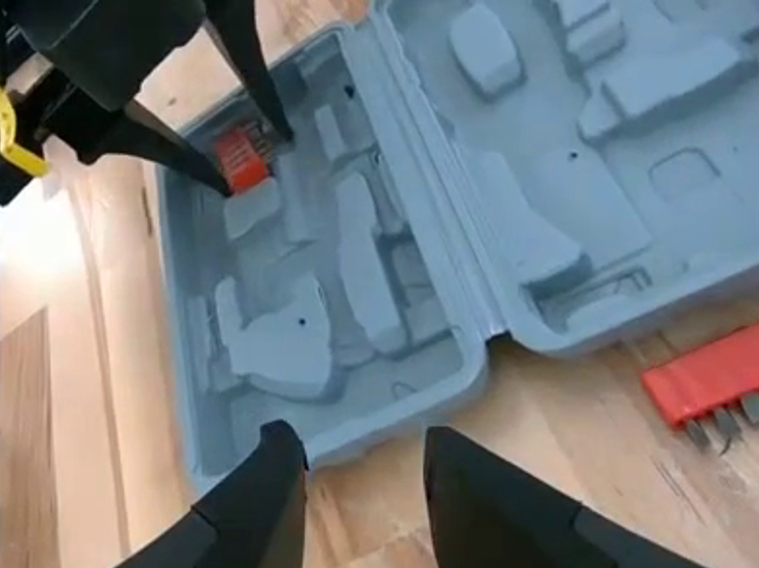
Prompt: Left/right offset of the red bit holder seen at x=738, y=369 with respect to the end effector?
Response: Right by 106 mm.

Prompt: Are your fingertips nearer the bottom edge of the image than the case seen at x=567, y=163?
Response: Yes.

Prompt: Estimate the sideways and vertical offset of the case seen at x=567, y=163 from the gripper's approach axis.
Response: Right by 81 mm, up by 39 mm.

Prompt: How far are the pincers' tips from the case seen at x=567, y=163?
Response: Around 165 mm.

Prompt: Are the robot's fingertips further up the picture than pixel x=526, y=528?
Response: Yes.

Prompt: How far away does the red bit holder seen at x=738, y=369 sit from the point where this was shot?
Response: Around 171 mm.

